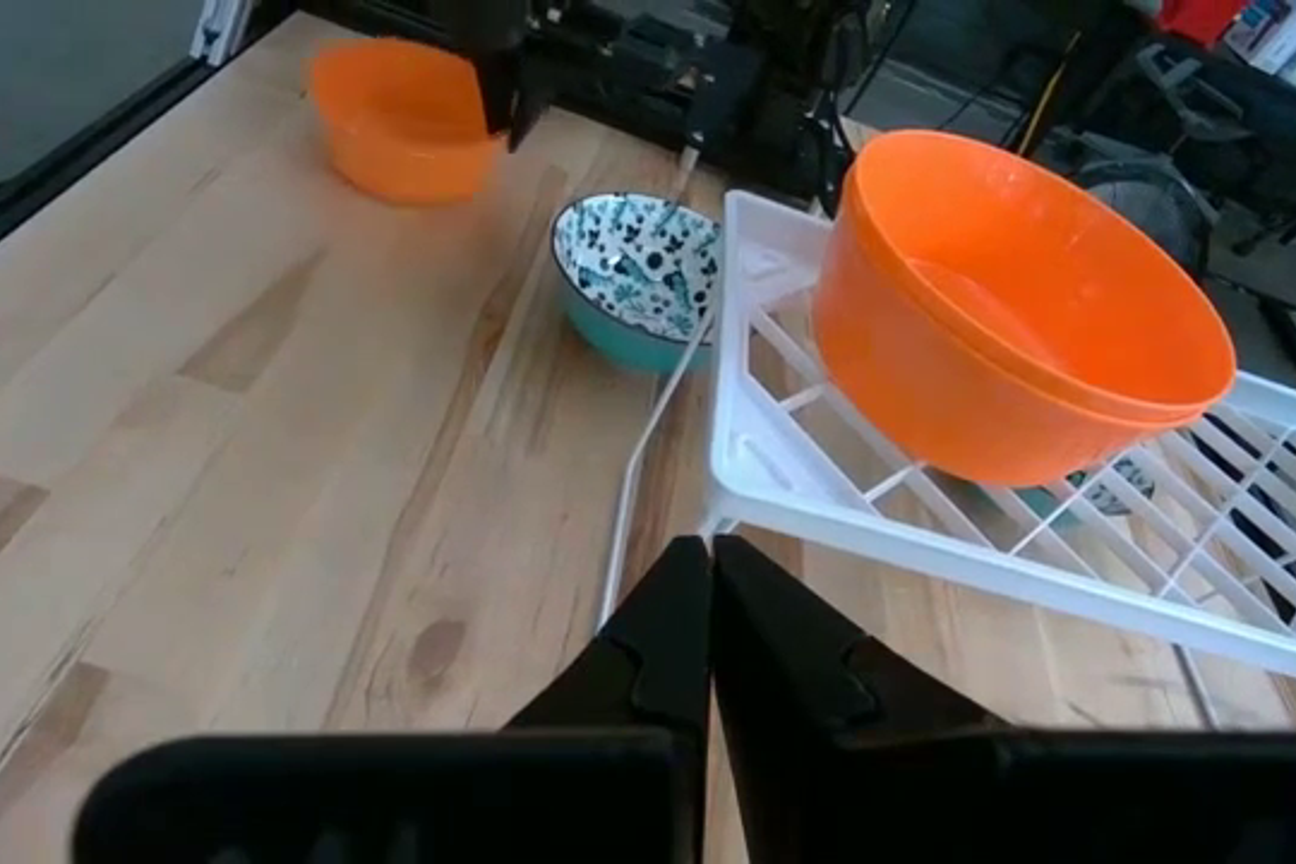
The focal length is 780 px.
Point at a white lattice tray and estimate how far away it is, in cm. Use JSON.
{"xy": [1237, 579], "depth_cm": 23.7}
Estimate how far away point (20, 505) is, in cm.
28.5
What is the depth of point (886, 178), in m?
0.238
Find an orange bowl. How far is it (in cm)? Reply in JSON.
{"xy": [997, 296], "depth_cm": 27.3}
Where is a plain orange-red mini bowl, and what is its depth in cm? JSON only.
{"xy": [416, 147], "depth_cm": 43.4}
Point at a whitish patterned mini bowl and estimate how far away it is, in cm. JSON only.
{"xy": [639, 262], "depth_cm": 46.0}
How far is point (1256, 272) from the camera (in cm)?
339.1
